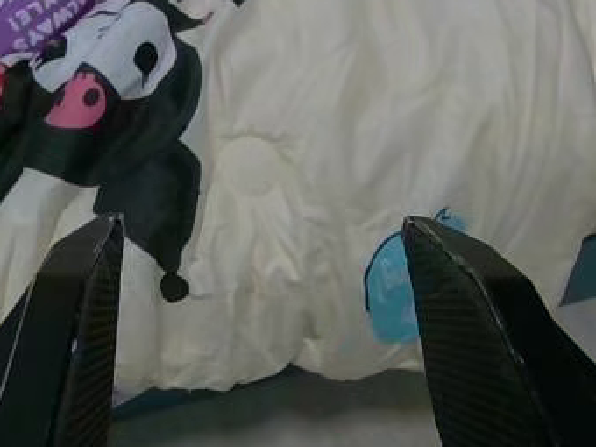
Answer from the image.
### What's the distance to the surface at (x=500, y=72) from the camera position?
45.8 centimeters.

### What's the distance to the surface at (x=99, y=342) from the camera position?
9.0 centimeters.

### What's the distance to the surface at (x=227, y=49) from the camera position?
44.0 centimeters.

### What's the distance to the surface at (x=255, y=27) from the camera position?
45.0 centimeters.

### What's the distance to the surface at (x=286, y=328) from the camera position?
44.9 centimeters.

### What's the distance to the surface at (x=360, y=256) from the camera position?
44.2 centimeters.

